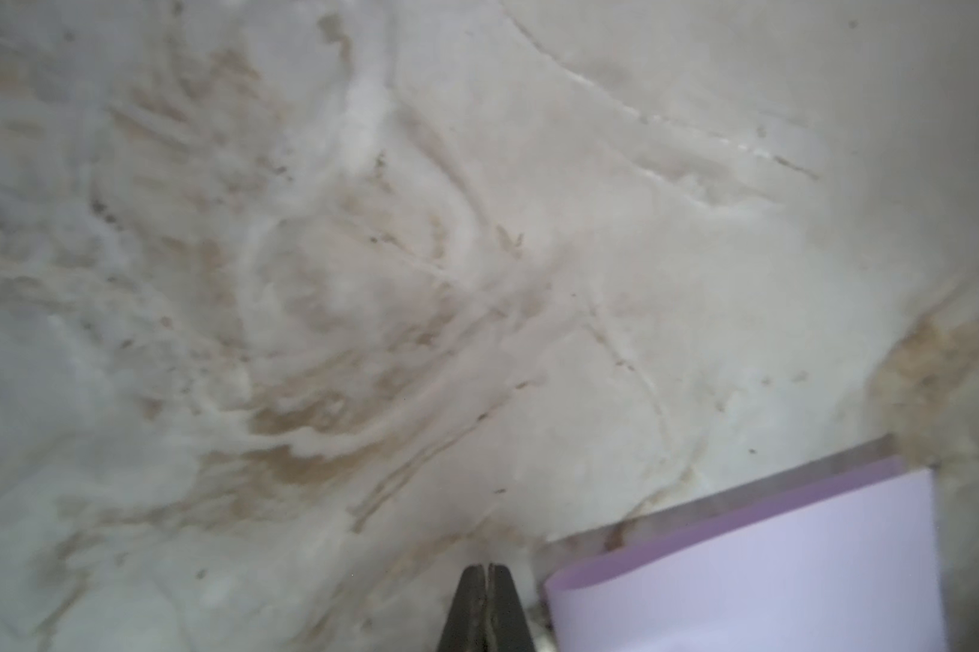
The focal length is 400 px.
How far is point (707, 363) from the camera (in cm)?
10.2
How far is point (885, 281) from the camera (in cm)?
10.4
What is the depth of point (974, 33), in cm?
10.5
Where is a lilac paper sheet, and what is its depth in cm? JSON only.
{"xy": [783, 603], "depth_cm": 10.2}
